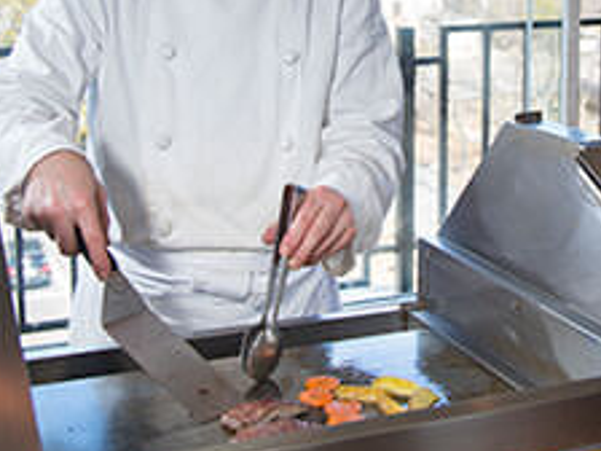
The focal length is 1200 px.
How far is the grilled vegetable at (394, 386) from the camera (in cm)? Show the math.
Edges: (373, 379), (415, 393)
True span ≈ 4.4 cm
Apparent span = √((415 − 373)² + (393 − 379)²) = 44 px
Distance from the camera = focal length × true span / apparent span = 1200 × 4.4 / 44 = 120.0 cm
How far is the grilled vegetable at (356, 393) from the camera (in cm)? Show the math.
Edges: (335, 393), (376, 393)
True span ≈ 3.9 cm
Apparent span = 376 − 335 = 41 px
Distance from the camera = focal length × true span / apparent span = 1200 × 3.9 / 41 = 114.1 cm
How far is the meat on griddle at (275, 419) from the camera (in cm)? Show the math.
Edges: (219, 425), (313, 410)
True span ≈ 8.6 cm
Apparent span = √((313 − 219)² + (425 − 410)²) = 95 px
Distance from the camera = focal length × true span / apparent span = 1200 × 8.6 / 95 = 108.6 cm
